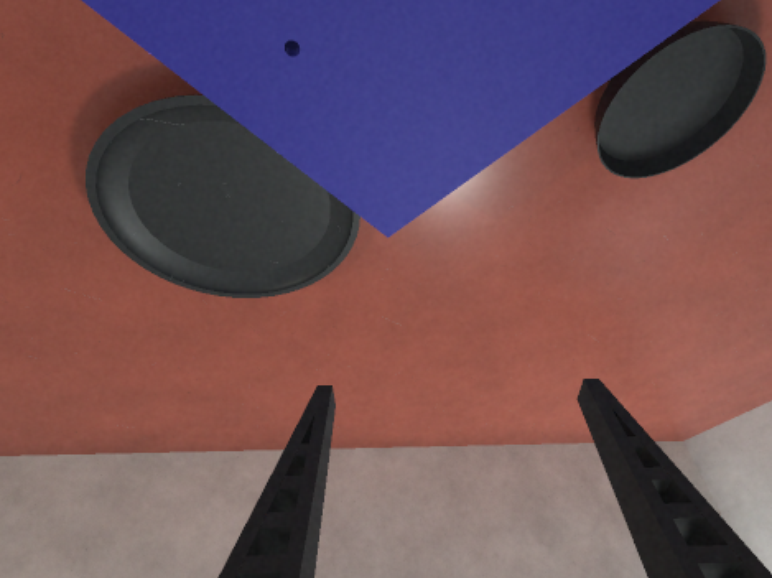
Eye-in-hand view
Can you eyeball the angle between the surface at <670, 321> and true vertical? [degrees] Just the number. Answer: 90
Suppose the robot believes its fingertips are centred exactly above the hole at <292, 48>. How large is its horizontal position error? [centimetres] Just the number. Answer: 5.8
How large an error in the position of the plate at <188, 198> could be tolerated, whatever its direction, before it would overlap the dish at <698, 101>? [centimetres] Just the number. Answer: 13.1
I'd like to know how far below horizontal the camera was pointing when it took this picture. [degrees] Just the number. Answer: 39
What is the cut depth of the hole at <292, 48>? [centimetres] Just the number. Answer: 0.4
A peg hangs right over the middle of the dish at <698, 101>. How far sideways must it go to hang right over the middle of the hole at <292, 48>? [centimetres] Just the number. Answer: 19.6
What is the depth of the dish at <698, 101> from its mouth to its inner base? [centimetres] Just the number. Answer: 1.1
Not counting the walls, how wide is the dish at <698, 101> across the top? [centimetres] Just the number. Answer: 7.8
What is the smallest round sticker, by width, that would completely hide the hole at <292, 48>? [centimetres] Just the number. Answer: 0.5
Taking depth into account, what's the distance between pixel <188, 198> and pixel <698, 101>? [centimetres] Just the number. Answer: 28.0
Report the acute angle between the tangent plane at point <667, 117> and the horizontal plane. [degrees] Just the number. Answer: 0
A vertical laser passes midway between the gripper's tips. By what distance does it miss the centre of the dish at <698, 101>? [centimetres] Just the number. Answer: 15.2
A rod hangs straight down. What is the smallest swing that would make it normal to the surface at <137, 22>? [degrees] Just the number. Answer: 0
